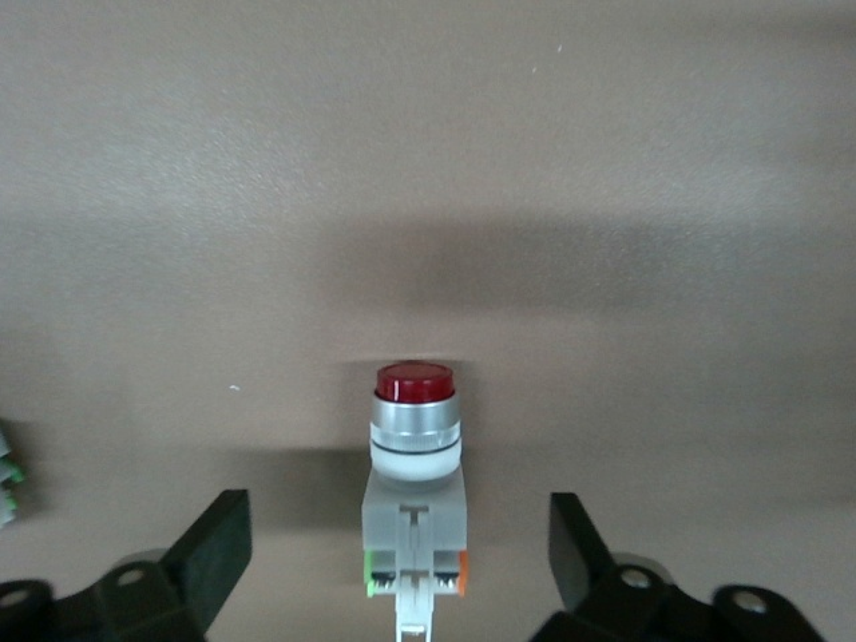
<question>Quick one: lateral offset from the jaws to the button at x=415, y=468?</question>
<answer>Right by 0.2 inches</answer>
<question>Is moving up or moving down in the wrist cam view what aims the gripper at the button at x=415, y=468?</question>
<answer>Up</answer>
